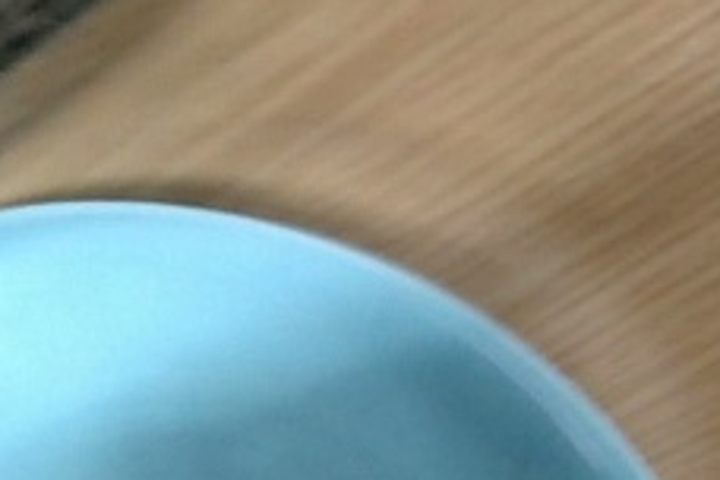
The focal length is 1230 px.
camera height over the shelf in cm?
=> 17.7
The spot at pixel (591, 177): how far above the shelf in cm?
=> 0.0
